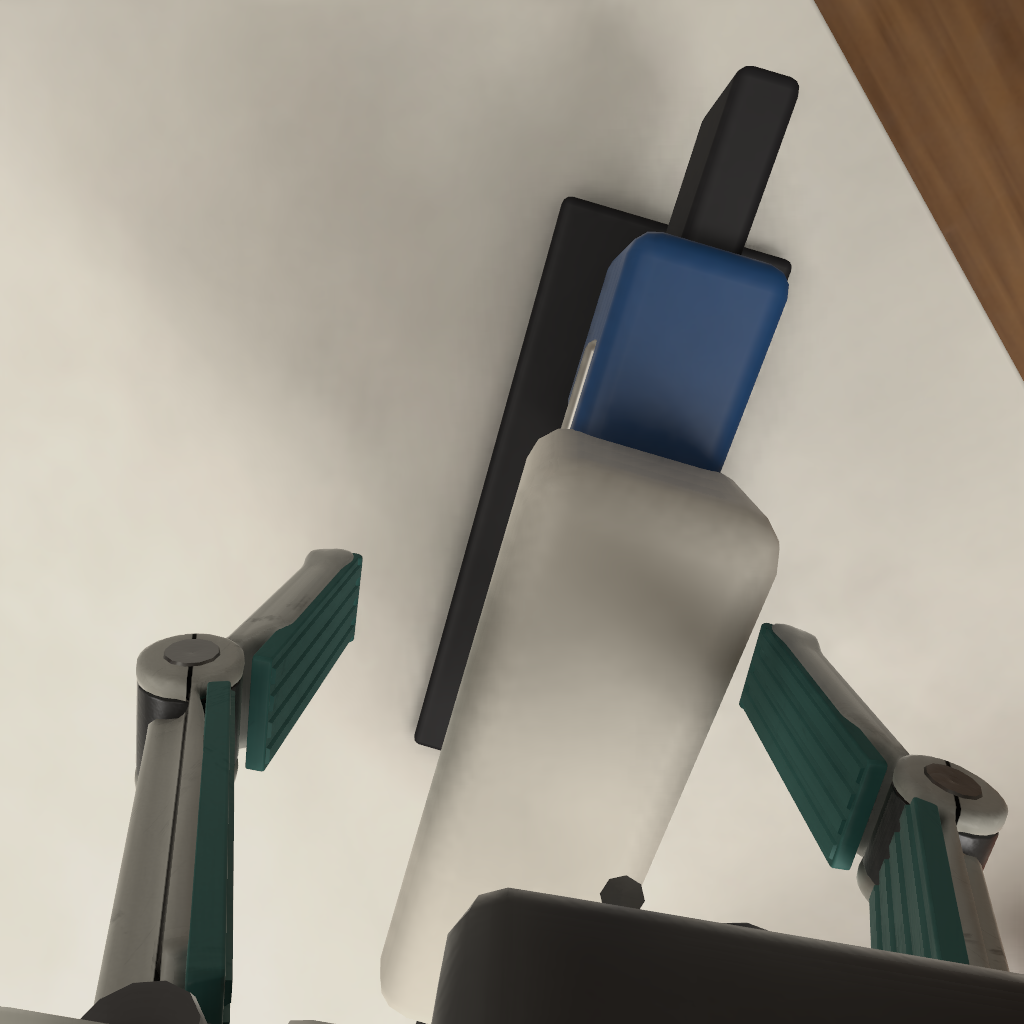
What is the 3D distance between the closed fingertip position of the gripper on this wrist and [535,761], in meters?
0.035

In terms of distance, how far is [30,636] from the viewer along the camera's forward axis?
285mm

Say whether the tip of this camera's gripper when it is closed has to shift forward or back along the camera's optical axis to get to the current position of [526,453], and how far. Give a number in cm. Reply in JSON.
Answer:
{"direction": "forward", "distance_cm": 7.1}

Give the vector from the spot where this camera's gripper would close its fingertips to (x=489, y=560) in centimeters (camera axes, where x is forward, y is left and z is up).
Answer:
(8.4, 1.9, 1.6)

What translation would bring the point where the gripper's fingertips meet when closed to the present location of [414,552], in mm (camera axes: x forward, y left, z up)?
(93, 48, 19)

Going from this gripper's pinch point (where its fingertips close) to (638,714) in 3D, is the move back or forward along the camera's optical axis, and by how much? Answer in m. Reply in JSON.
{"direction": "back", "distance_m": 0.035}

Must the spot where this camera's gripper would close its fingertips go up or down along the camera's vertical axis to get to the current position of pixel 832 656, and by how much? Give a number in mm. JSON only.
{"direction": "down", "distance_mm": 20}

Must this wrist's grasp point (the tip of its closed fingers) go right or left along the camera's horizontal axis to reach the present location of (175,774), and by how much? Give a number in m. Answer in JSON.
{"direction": "left", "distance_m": 0.059}

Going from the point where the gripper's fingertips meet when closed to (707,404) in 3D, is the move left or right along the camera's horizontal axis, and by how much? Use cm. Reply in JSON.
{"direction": "right", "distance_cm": 3.2}

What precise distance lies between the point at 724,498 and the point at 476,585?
14.0 cm

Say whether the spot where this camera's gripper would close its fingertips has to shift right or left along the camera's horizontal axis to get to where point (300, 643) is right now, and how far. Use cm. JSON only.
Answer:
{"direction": "left", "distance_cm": 5.2}

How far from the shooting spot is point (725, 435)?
5.99 inches

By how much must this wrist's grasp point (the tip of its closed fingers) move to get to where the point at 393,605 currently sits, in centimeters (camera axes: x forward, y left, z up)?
(9.9, 5.7, -0.2)

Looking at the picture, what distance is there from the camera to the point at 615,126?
0.217 m

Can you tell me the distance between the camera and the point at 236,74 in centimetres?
22.1

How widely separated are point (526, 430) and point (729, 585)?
12.5 centimetres

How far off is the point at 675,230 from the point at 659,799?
0.424ft

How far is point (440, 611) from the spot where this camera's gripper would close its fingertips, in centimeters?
10.6

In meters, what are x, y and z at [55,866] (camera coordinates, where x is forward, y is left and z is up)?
(0.319, 0.211, -0.164)

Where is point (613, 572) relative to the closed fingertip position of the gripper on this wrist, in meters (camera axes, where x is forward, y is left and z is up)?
(-0.043, -0.008, 0.023)
